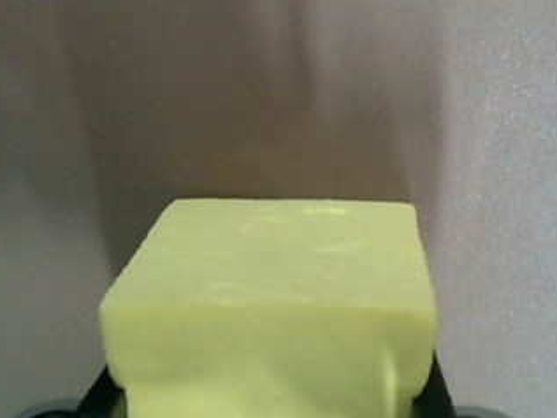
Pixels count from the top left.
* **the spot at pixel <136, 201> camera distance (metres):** 0.182
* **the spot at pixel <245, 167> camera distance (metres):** 0.175
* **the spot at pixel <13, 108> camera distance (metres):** 0.175
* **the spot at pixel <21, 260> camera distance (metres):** 0.193
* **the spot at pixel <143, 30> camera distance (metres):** 0.163
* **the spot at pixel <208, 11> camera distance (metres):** 0.159
